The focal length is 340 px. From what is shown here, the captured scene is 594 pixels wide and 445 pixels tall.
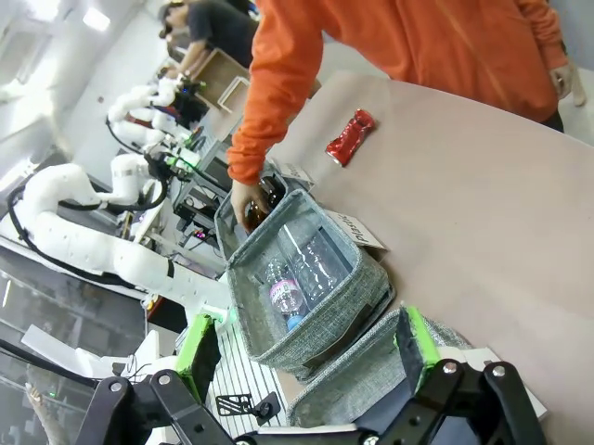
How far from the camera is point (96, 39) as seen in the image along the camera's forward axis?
11.981 feet

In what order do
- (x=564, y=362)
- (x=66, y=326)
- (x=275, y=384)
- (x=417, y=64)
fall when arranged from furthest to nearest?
1. (x=66, y=326)
2. (x=275, y=384)
3. (x=417, y=64)
4. (x=564, y=362)

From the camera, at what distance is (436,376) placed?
0.298 feet

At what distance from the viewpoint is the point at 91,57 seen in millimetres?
3881

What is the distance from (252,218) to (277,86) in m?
0.318

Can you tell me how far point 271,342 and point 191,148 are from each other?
2206mm

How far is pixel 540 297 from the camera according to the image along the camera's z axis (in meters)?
0.308

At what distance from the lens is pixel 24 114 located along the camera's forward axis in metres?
3.270

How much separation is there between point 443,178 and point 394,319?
0.262 meters

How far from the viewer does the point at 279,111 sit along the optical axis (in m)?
0.670

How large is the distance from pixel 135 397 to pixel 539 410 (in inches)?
13.43

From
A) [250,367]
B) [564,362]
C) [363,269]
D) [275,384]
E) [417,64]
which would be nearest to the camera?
[564,362]

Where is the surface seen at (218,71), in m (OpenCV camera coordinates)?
(-0.595, -1.183, 2.291)

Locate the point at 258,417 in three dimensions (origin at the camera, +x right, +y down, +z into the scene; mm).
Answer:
(-95, 453, 724)

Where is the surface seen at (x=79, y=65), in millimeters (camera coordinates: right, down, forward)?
(-3171, -2385, 3749)

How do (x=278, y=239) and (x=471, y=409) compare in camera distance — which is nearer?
(x=471, y=409)

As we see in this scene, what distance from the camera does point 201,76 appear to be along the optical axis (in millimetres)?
2265

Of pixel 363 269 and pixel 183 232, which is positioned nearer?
pixel 363 269

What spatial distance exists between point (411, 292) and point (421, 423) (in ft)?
1.298

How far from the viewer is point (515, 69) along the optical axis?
0.511 meters

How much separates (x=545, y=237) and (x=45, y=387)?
3.828 meters

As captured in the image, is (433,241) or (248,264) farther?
(248,264)

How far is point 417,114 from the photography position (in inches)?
24.20
